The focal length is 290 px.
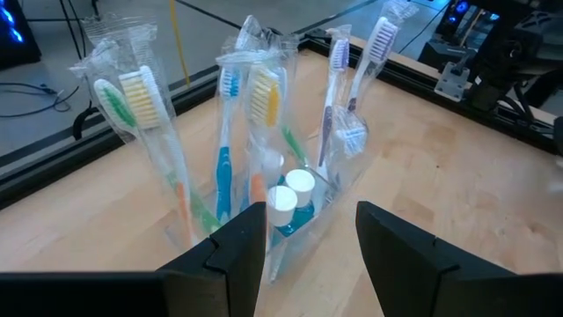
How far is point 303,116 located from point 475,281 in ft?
1.313

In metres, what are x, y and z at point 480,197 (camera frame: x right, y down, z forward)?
(0.262, 0.048, 0.375)

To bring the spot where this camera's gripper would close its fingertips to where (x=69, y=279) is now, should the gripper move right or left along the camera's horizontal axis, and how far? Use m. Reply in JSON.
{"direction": "left", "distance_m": 0.037}

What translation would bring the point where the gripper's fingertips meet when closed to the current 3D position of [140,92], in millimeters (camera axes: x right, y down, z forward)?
(-79, -52, 26)

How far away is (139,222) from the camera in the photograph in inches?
10.66

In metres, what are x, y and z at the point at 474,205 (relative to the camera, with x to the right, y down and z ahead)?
(0.245, 0.057, 0.362)

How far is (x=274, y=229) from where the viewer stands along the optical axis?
0.653 feet

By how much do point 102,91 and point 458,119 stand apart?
556 millimetres

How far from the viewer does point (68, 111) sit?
153.4 cm

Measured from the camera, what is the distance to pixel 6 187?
25.3cm

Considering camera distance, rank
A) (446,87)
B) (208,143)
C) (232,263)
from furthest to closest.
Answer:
(446,87) > (208,143) > (232,263)

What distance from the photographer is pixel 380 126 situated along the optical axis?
0.456 metres

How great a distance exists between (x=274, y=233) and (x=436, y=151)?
34.0cm

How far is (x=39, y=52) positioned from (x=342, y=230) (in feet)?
7.792

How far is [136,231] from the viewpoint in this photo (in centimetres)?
26.4

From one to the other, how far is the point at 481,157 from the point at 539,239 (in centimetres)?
14.5

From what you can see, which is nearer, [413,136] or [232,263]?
[232,263]

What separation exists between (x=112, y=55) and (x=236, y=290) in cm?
12.4

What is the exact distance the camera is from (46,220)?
256 millimetres

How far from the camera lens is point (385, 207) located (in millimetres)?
335

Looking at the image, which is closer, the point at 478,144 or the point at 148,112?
the point at 148,112

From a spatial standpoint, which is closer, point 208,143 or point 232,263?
point 232,263

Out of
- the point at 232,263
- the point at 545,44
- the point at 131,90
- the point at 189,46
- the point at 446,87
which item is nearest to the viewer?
the point at 232,263

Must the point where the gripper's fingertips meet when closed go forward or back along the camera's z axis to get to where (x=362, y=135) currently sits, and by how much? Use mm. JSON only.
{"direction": "forward", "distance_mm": 37}

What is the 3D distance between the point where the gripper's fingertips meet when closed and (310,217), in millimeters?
111

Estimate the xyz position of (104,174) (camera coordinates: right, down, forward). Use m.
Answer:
(-0.192, 0.014, 0.302)

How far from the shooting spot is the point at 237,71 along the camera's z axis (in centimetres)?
18.4
